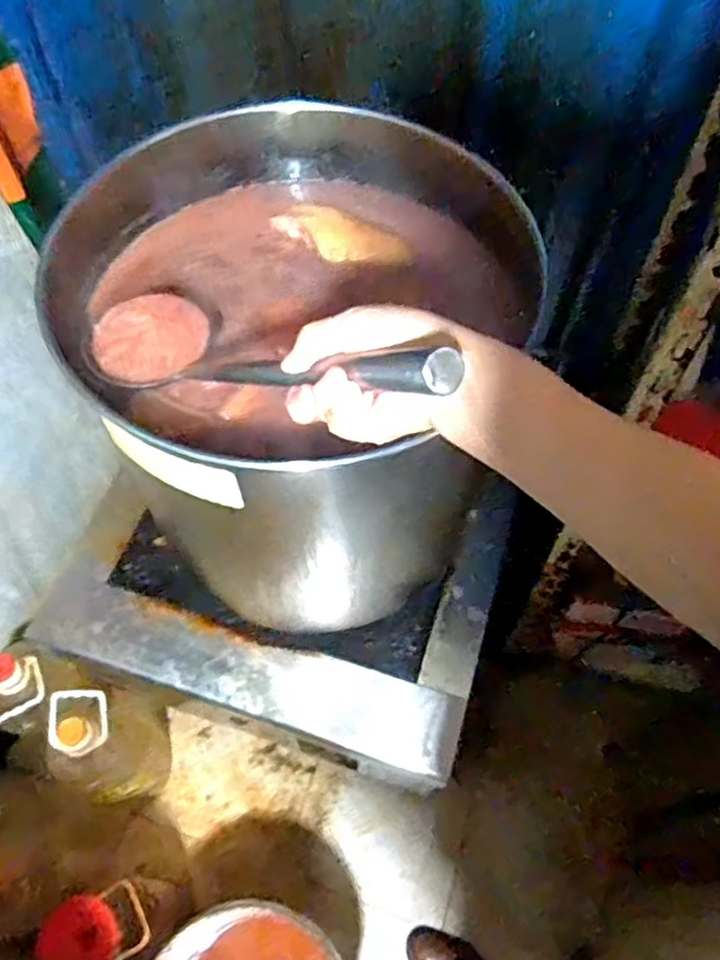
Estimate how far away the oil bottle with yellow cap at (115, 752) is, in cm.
118.9
